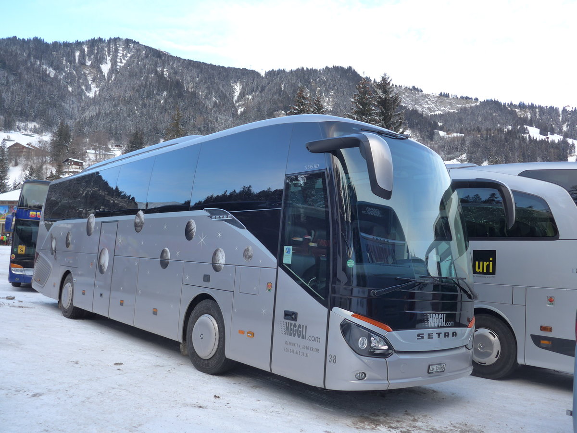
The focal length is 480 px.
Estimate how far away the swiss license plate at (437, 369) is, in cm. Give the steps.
Edge pixels: (427, 369), (445, 367)
Actual span ≈ 20.1 cm
Span in pixels = √((445 − 427)² + (369 − 367)²) = 18 px
Depth = focal length × actual span / span in pixels = 480 × 20.1 / 18 = 536.0 cm
